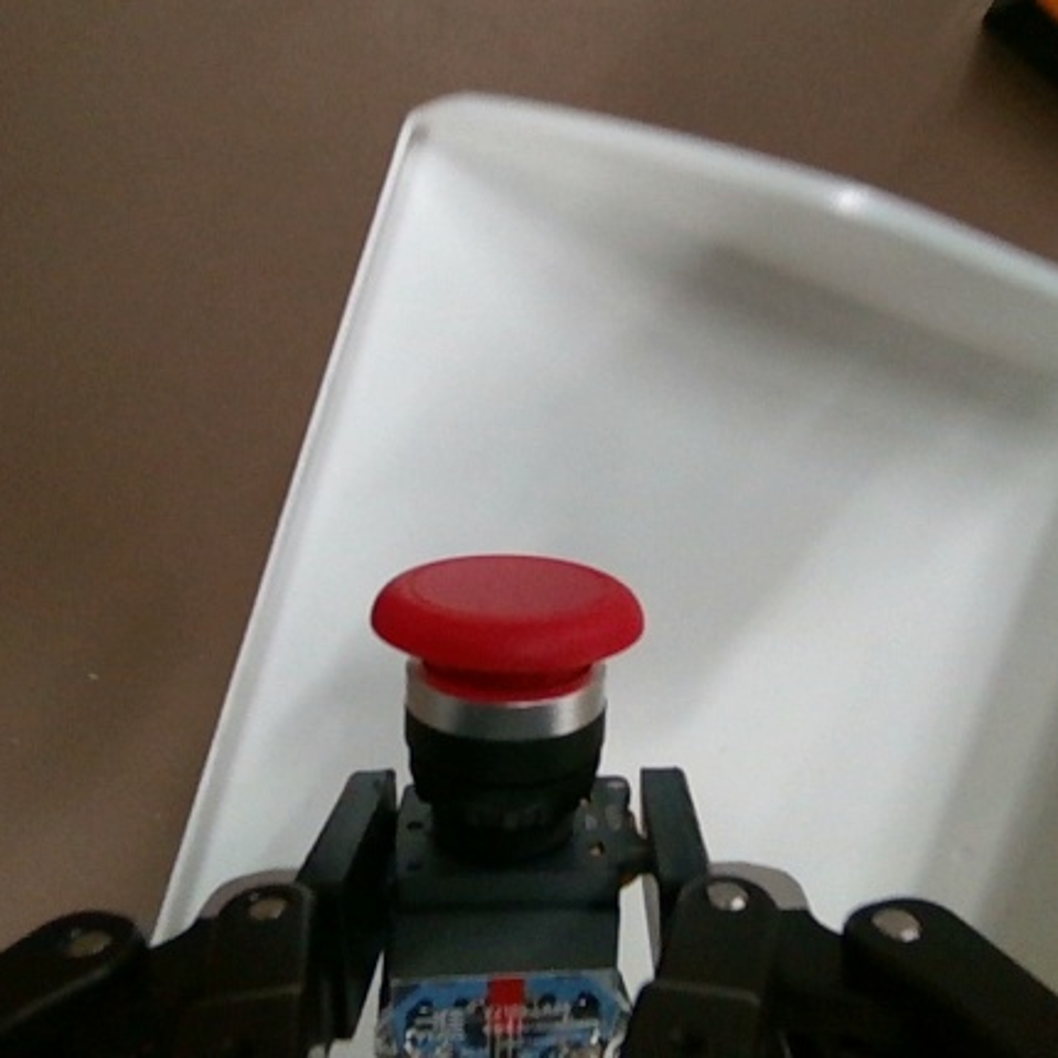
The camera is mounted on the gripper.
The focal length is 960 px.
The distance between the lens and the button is 5 inches.
